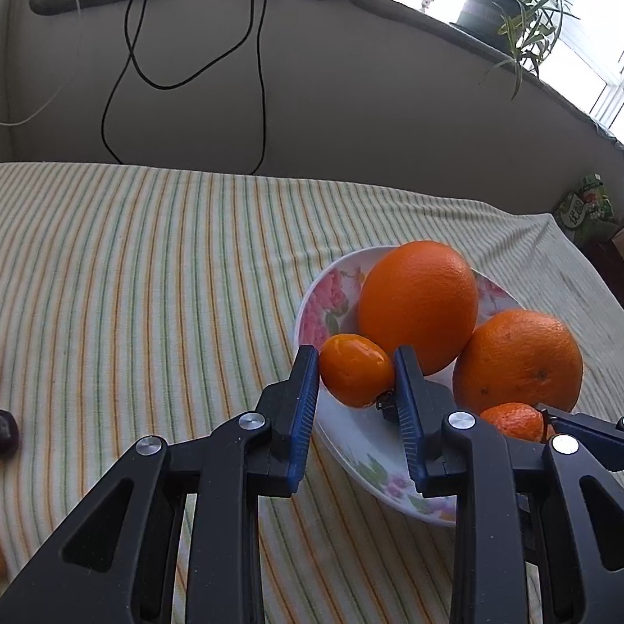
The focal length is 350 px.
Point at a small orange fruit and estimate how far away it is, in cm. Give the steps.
Position in the image: (355, 369)
Edges: (330, 337), (376, 396)
Apparent size = sqrt((376 - 330)^2 + (396 - 337)^2) = 75 px
Physical size: about 2.5 cm
Depth = focal length * physical size / apparent size = 350 * 2.5 / 75 = 11.7 cm
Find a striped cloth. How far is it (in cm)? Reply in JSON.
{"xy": [137, 300], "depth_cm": 16.5}
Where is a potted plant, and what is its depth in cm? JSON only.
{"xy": [508, 11], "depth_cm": 38.2}
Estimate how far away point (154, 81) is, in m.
0.342
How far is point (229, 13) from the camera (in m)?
0.315
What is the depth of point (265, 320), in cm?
19.1
